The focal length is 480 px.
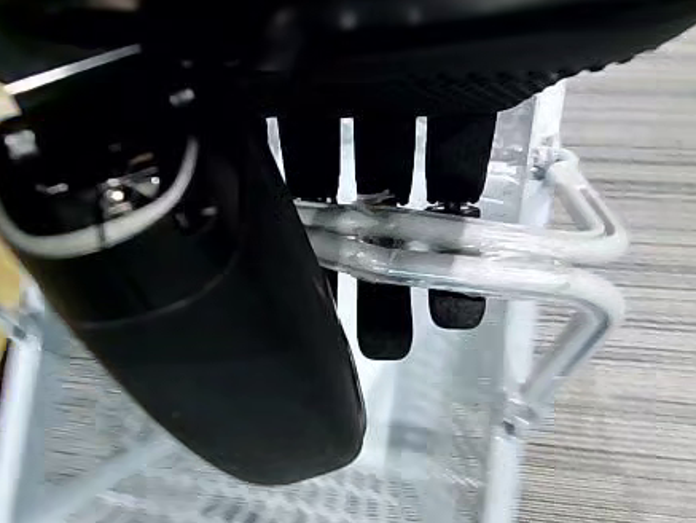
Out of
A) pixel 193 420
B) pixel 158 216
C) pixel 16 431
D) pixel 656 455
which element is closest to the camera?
pixel 158 216

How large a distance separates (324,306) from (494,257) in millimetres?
45

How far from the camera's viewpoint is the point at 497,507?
8.82 inches

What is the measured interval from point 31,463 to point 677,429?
633 millimetres

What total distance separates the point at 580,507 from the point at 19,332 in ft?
1.862

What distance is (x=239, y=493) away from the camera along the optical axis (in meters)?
0.300

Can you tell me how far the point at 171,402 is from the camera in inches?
2.61

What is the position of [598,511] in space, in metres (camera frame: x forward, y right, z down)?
(0.530, 0.277, 0.276)

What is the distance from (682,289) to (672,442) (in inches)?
7.80

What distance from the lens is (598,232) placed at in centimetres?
12.2

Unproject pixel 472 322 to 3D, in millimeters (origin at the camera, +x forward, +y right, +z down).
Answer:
(128, 33, 16)

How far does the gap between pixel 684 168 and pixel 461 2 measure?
825mm

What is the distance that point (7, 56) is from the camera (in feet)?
0.172

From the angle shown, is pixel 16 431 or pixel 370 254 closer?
pixel 370 254

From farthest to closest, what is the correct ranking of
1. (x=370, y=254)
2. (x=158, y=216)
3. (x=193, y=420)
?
(x=370, y=254), (x=193, y=420), (x=158, y=216)

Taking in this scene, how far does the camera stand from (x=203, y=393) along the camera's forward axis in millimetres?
66

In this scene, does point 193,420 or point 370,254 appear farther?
point 370,254

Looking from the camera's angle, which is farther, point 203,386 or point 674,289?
point 674,289

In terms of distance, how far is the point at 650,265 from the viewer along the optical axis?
25.41 inches

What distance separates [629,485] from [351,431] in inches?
23.27

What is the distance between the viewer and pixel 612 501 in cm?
53.2

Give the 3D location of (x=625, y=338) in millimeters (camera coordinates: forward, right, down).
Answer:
(606, 350, 98)

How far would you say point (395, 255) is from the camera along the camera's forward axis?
99 mm
